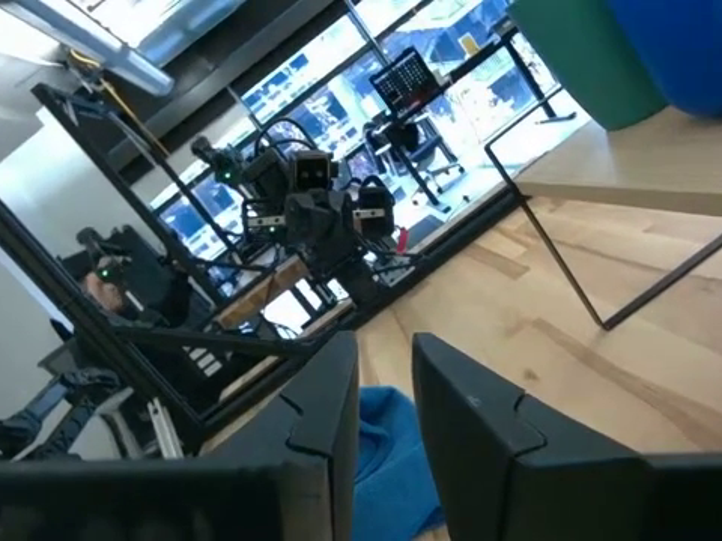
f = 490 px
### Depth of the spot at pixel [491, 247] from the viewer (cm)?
around 70.9 cm

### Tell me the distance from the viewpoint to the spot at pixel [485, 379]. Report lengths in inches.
around 3.2 in

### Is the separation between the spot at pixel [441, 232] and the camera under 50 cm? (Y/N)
N

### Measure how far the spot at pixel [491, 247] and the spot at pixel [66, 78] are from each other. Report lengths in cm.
around 385.3 cm

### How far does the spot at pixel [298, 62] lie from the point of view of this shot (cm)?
around 424.2 cm

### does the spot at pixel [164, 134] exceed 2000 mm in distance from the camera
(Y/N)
Y

